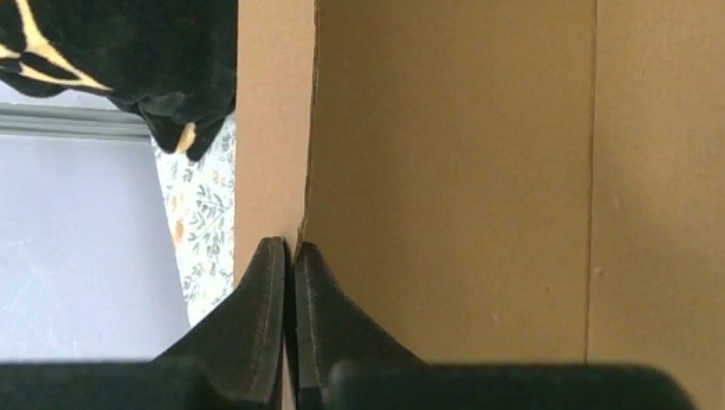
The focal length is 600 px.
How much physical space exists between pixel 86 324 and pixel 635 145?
0.601m

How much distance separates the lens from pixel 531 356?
10.47 inches

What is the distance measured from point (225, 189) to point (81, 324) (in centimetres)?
24.2

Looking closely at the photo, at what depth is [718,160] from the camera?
24.2 cm

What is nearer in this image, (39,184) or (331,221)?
(331,221)

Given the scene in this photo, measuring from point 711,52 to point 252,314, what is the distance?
8.94 inches

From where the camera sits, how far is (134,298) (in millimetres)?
701

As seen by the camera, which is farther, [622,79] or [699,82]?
[622,79]

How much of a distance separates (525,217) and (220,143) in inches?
16.07

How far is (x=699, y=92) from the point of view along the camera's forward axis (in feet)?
0.810

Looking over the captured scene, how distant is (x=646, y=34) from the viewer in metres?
0.262

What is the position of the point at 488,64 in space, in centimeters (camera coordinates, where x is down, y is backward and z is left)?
(-5.8, -24.9, -5.1)

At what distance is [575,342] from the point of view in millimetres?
280

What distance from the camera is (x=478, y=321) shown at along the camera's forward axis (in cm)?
25.0

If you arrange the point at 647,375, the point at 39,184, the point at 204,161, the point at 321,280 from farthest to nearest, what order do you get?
the point at 39,184 > the point at 204,161 > the point at 321,280 > the point at 647,375

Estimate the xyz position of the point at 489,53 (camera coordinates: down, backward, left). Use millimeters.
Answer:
(-63, -249, -52)

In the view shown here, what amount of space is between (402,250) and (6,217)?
2.008ft

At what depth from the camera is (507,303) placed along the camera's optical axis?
25.9 centimetres

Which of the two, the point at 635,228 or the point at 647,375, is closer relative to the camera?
the point at 647,375

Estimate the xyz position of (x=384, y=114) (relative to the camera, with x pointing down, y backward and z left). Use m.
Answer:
(-0.034, -0.226, -0.008)

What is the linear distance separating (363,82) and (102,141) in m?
0.676

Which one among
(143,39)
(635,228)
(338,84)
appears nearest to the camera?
(338,84)

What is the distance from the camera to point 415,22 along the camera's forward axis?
23.1 cm
